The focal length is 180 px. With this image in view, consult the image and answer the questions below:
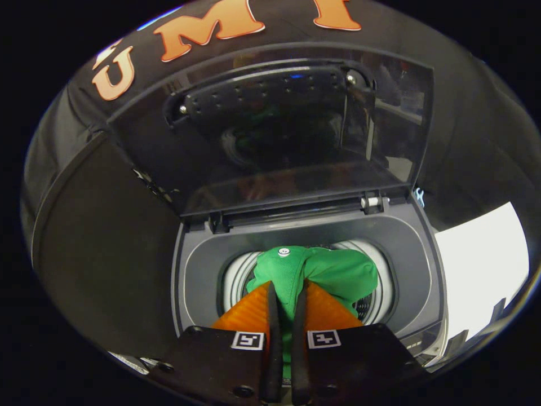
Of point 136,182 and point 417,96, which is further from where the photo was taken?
point 136,182

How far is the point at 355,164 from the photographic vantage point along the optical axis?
0.211 metres

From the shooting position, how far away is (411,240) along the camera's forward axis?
202 mm

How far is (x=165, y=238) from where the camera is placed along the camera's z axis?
28.1 centimetres

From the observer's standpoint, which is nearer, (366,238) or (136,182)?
(136,182)

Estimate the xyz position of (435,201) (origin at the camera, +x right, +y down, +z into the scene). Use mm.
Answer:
(918, -13, 694)

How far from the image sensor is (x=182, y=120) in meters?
0.162

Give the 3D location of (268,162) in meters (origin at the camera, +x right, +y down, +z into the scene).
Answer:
(-0.003, -0.055, 0.213)

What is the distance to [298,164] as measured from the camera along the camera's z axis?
21.6 centimetres

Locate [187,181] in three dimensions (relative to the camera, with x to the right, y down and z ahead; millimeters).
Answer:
(-119, -35, 238)

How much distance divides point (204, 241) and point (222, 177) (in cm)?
14.2

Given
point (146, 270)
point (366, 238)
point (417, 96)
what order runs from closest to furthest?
point (417, 96) → point (146, 270) → point (366, 238)

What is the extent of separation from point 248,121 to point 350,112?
0.351 ft

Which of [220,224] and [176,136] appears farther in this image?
[220,224]

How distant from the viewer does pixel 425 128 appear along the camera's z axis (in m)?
0.147

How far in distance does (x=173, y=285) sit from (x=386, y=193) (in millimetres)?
389

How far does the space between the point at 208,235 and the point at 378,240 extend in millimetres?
311

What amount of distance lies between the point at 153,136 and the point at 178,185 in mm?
94

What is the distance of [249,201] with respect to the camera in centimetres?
27.1

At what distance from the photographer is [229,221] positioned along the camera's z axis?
12.34 inches

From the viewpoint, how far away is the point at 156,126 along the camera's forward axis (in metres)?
0.165

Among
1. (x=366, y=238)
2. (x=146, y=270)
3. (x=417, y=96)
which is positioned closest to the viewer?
(x=417, y=96)

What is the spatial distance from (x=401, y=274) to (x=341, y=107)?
0.287 metres
